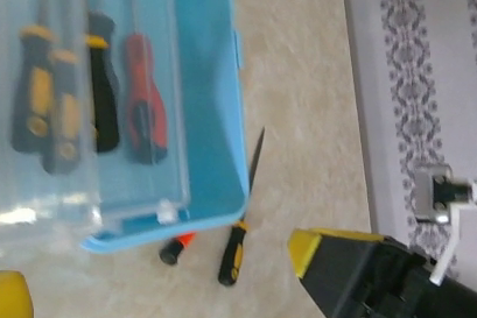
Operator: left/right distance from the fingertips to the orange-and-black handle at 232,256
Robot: Left by 0.9 inches.
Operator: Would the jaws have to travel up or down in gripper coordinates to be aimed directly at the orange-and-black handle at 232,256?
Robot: Down.
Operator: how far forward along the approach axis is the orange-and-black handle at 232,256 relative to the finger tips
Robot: 10.3 inches.
